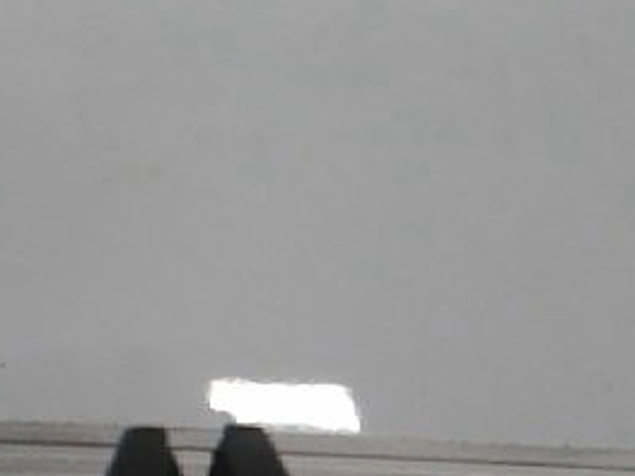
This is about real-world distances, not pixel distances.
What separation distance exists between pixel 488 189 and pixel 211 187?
4.5 centimetres

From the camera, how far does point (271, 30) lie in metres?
0.190

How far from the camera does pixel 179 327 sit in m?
0.184

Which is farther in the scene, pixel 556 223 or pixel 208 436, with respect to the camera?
pixel 556 223

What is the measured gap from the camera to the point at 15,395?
178 millimetres

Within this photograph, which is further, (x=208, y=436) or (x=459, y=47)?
(x=459, y=47)

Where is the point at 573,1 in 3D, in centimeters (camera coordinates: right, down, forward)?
(4.1, -3.9, 19.8)

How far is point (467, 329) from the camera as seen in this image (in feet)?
0.629

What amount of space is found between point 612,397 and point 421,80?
0.058 meters

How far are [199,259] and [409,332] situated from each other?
3.5 centimetres

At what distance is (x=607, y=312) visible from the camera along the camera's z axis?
7.70 inches

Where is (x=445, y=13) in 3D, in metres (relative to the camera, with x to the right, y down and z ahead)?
(0.021, -0.036, 0.194)

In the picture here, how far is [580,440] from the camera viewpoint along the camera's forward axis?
0.192m

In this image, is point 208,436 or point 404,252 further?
point 404,252

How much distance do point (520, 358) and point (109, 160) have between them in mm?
72

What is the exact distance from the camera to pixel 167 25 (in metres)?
0.187

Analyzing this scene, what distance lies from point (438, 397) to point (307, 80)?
54 millimetres

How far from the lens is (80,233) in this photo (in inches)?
7.18

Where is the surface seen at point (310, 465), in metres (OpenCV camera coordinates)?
(-0.001, 0.034, 0.181)

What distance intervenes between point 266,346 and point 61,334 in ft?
0.104

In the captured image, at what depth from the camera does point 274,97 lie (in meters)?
0.189
